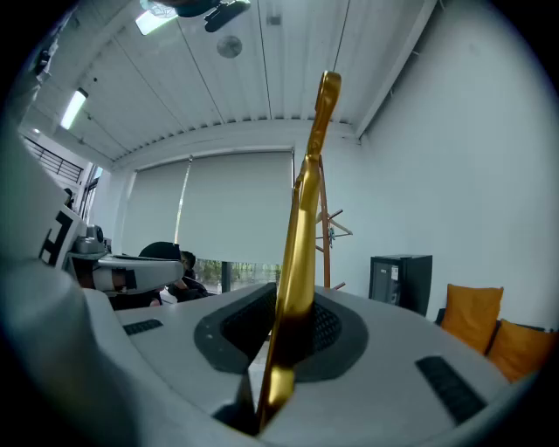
pixel (162, 215) z-depth	1.78 m
distance from pixel (380, 174) to pixel (365, 237)	0.82 m
camera range to pixel (207, 198)	1.79 m
camera-to-pixel (380, 174) distance	1.39 m
